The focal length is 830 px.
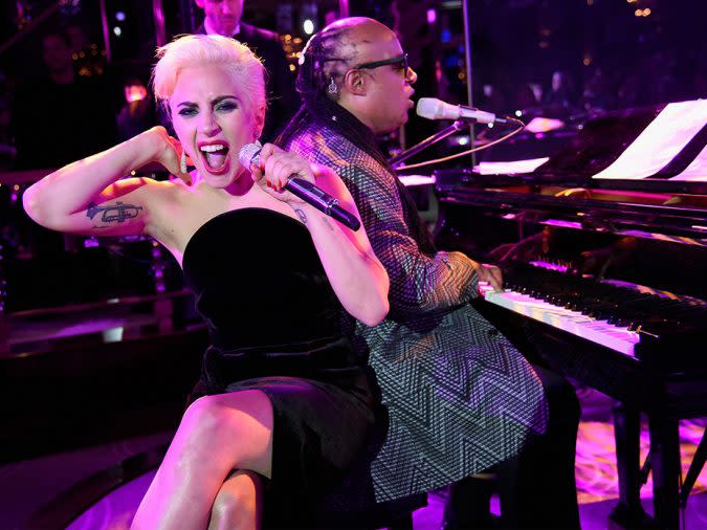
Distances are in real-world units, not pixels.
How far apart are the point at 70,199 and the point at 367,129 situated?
839 mm

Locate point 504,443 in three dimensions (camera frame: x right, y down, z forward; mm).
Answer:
(374, 443, 2058)

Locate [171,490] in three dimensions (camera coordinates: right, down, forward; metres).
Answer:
(-0.36, 0.44, 1.62)

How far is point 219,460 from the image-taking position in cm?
165

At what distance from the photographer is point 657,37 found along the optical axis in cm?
633

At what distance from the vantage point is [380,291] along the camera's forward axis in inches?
74.2

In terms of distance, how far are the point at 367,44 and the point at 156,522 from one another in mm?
1455

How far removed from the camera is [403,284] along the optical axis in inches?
84.6

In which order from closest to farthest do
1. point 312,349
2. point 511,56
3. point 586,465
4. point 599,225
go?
point 312,349, point 599,225, point 586,465, point 511,56

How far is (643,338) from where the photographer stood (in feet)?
6.40

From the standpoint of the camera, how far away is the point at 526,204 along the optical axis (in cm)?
280

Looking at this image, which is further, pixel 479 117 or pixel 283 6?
pixel 283 6

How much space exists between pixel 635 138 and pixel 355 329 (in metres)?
1.25

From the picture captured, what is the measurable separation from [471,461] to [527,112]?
430cm

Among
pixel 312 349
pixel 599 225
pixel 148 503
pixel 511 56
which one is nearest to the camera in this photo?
pixel 148 503

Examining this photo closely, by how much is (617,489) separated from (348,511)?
1.58 meters

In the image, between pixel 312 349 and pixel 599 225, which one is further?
pixel 599 225

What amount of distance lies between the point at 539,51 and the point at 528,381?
16.3ft

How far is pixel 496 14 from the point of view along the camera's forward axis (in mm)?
6195

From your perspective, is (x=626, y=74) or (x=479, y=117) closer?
(x=479, y=117)

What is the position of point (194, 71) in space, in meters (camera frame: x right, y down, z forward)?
(-0.38, -0.47, 2.00)

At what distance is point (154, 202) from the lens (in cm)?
214

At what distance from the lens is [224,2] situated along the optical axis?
4.27 metres
